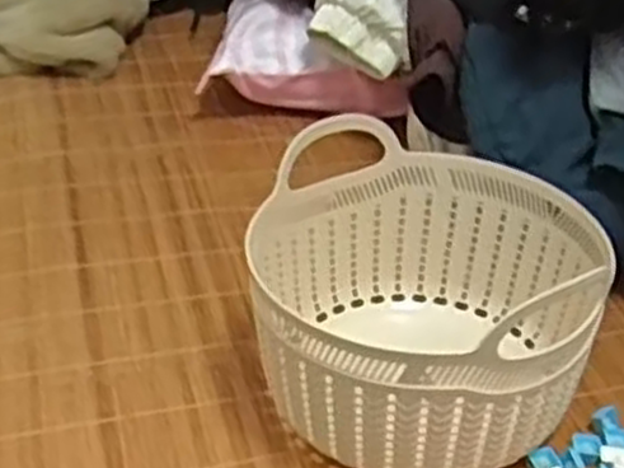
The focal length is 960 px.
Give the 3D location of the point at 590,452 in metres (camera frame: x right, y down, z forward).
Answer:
(0.182, 0.142, 0.605)

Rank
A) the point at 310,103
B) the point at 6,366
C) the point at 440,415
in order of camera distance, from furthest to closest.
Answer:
the point at 310,103
the point at 6,366
the point at 440,415

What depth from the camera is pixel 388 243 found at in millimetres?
730

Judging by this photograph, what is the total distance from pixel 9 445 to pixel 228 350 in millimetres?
160

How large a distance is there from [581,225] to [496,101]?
0.150 m

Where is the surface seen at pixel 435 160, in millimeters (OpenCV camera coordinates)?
(91, -53, 704)

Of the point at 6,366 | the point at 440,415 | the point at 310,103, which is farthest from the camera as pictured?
the point at 310,103

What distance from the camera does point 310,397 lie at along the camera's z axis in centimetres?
56.6

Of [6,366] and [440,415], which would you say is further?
[6,366]

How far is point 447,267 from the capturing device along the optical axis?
2.419ft

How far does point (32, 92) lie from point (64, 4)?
0.326 feet

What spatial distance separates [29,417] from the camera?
640mm

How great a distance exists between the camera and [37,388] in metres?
0.663

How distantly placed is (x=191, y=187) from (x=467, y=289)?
0.948 feet

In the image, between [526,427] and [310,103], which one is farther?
[310,103]

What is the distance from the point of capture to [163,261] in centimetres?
79.4

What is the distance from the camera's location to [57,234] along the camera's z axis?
2.689 feet

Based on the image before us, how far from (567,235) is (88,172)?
0.455m

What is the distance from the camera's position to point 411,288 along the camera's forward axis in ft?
2.440

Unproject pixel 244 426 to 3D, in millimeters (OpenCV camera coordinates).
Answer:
(-44, 127, 637)

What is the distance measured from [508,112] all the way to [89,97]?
1.549 feet

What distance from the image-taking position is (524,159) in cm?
73.7
